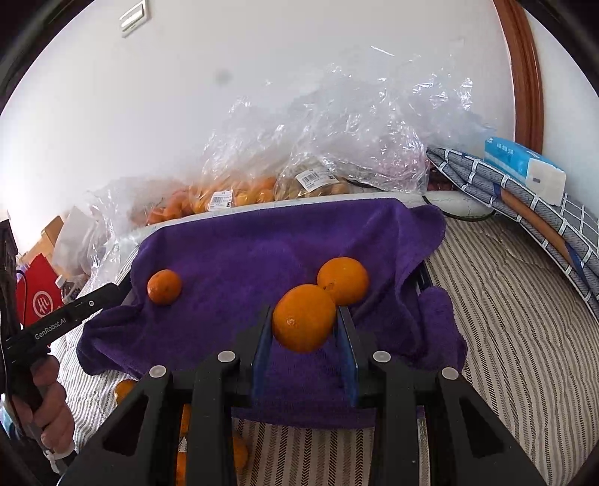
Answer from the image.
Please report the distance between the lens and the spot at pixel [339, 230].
~24.5 cm.

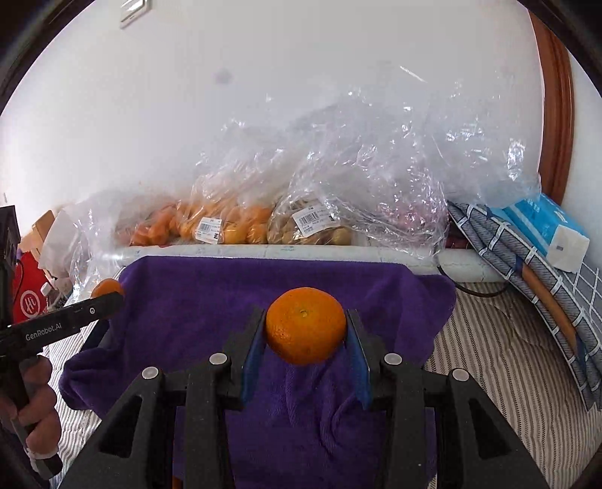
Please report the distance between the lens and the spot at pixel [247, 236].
~29.7 cm.

